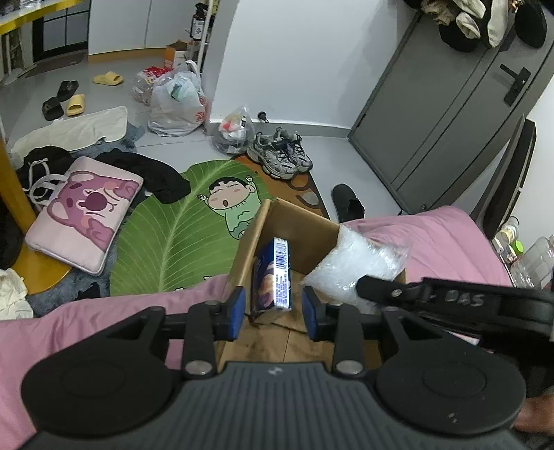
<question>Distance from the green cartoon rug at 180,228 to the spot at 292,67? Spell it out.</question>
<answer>eighty-five centimetres</answer>
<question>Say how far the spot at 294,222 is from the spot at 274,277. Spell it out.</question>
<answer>five centimetres</answer>
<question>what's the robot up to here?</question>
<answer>It looks like it's packing or unpacking a cardboard box.</answer>
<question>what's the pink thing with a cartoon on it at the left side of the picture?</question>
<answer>a pink cartoon case or pouch</answer>
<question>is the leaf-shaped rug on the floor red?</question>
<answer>No, the leaf-shaped rug is green.</answer>
